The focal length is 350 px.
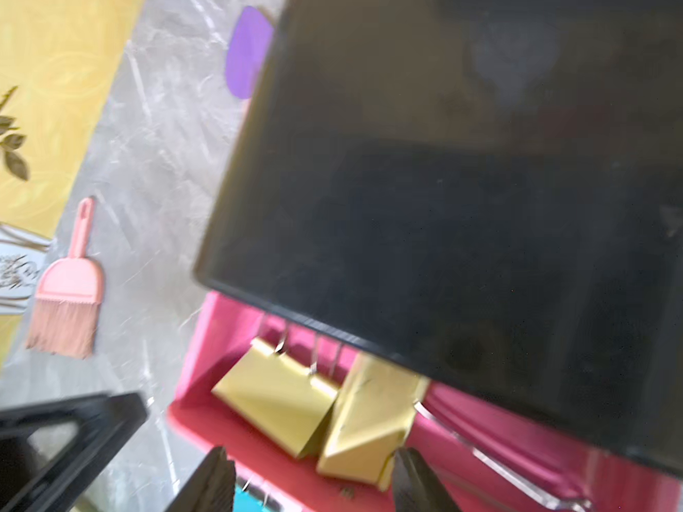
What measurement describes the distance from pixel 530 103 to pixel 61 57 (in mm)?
632

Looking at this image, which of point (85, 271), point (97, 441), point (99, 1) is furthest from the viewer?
point (99, 1)

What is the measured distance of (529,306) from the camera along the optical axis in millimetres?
103

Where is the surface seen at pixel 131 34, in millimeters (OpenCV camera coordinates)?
(-317, -310, 501)

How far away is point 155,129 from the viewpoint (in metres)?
0.440

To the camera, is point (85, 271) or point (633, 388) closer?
point (633, 388)

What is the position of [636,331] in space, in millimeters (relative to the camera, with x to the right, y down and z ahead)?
(74, 18, 96)

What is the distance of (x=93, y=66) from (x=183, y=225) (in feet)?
1.127

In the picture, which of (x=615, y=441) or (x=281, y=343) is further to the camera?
(x=281, y=343)

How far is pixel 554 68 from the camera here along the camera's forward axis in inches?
4.59

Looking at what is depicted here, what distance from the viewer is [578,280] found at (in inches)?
4.01

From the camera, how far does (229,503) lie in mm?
89

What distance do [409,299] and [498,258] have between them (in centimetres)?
2.8

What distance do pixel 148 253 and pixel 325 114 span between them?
0.346 meters

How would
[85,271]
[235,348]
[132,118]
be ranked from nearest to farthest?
1. [235,348]
2. [85,271]
3. [132,118]

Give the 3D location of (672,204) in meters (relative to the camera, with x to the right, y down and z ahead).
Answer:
(0.085, -0.012, 0.100)

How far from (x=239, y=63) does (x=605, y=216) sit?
41.8cm

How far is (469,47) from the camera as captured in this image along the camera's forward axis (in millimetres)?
126

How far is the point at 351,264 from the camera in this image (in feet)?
0.397

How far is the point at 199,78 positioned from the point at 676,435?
50.2 centimetres

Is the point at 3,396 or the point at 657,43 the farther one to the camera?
the point at 3,396

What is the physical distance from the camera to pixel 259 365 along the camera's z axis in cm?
16.7

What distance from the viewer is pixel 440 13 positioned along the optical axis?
0.434ft
